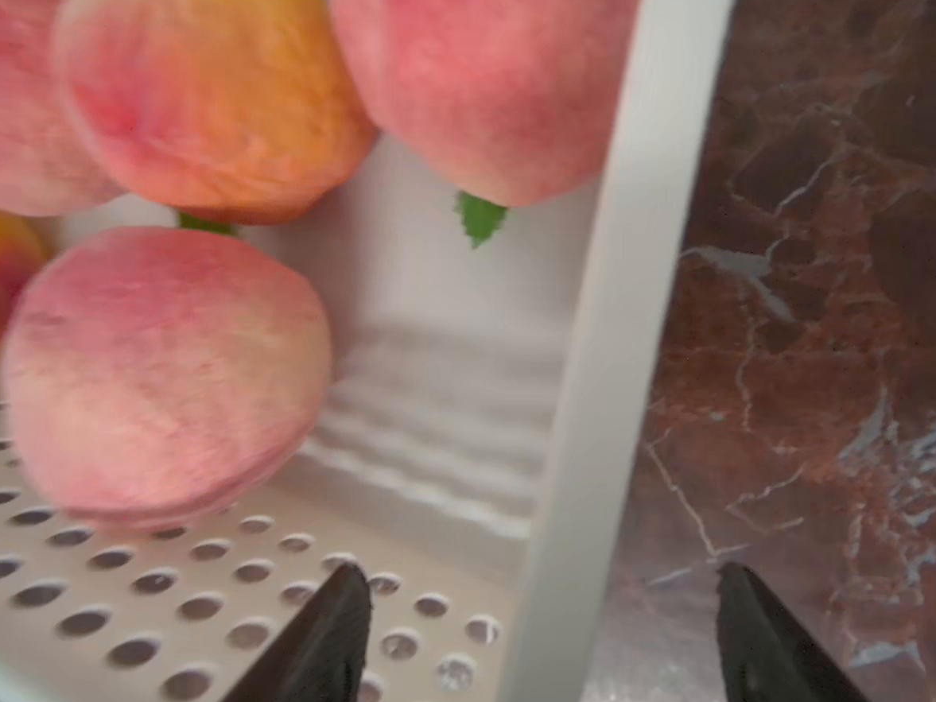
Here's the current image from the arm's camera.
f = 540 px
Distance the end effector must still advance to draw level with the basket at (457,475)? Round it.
2 inches ahead.
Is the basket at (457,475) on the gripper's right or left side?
Hmm, left.
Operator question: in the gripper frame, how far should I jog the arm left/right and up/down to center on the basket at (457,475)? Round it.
You'd move 1 inch left and 1 inch down.
